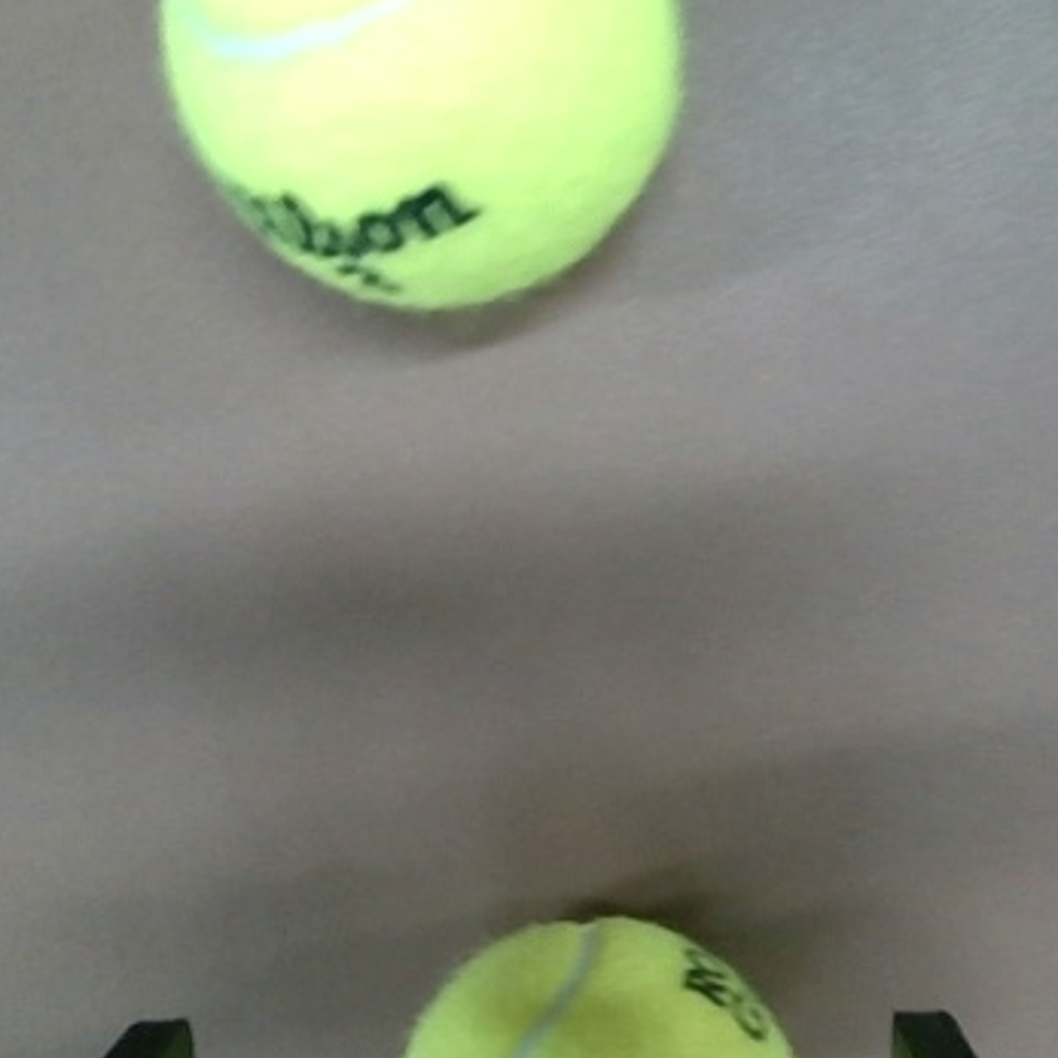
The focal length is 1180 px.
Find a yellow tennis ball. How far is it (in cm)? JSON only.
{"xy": [422, 68], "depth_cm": 13.2}
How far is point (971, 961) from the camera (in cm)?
21.8
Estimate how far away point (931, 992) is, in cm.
21.9
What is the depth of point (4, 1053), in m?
0.231
